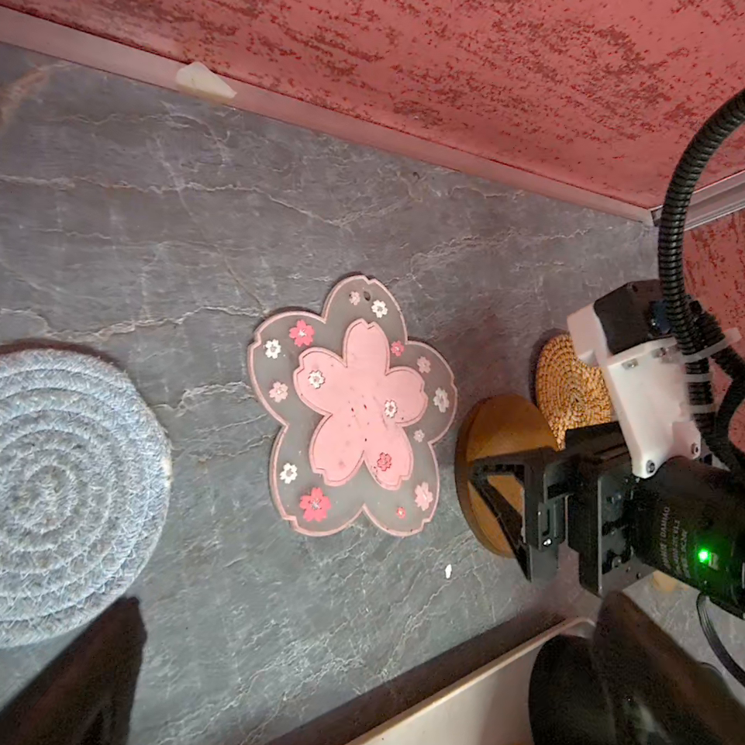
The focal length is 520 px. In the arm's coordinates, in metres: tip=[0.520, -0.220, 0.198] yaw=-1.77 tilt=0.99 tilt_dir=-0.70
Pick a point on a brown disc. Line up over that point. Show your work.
Brown disc: at (506, 425)
Spot straight below the gripper: (133, 570)
Offset right in the picture ≈ 0.246 m
Offset up in the picture ≈ 0.083 m
Picture right, in the arm's axes = (cos(yaw), sin(yaw)) = (cos(-1.77), sin(-1.77)) = (-0.198, -0.980)
Picture up, in the arm's axes = (-sin(yaw), cos(yaw)) = (0.980, -0.198)
Move = offset right * picture right + offset up * picture up = 0.246 * (-0.198, -0.980) + 0.083 * (0.980, -0.198) = (0.033, -0.258) m
Target = tip + move = (0.520, -0.220) + (0.033, -0.258) = (0.553, -0.478) m
Distance to move = sqrt(0.033^2 + (-0.258)^2) = 0.260 m
Lined up already (within 0.02 m)? 0.260 >= 0.02, so no
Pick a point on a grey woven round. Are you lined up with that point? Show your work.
Grey woven round: at (25, 467)
Spot straight below the gripper: (133, 570)
Offset right in the picture ≈ -0.047 m
Offset up in the picture ≈ 0.037 m
Picture right, in the arm's axes = (cos(yaw), sin(yaw)) = (cos(-1.77), sin(-1.77)) = (-0.198, -0.980)
Picture up, in the arm's axes = (-sin(yaw), cos(yaw)) = (0.980, -0.198)
Move = offset right * picture right + offset up * picture up = -0.047 * (-0.198, -0.980) + 0.037 * (0.980, -0.198) = (0.046, 0.039) m
Target = tip + move = (0.520, -0.220) + (0.046, 0.039) = (0.566, -0.181) m
Distance to move = sqrt(0.046^2 + 0.039^2) = 0.060 m
Lined up (within 0.02 m)? 0.060 >= 0.02, so no
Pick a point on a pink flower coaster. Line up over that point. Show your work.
Pink flower coaster: at (356, 386)
Spot straight below the gripper: (133, 570)
Offset right in the picture ≈ 0.118 m
Offset up in the picture ≈ 0.094 m
Picture right, in the arm's axes = (cos(yaw), sin(yaw)) = (cos(-1.77), sin(-1.77)) = (-0.198, -0.980)
Picture up, in the arm's axes = (-sin(yaw), cos(yaw)) = (0.980, -0.198)
Move = offset right * picture right + offset up * picture up = 0.118 * (-0.198, -0.980) + 0.094 * (0.980, -0.198) = (0.069, -0.134) m
Target = tip + move = (0.520, -0.220) + (0.069, -0.134) = (0.589, -0.354) m
Distance to move = sqrt(0.069^2 + (-0.134)^2) = 0.151 m
Lined up already (within 0.02 m)? 0.151 >= 0.02, so no
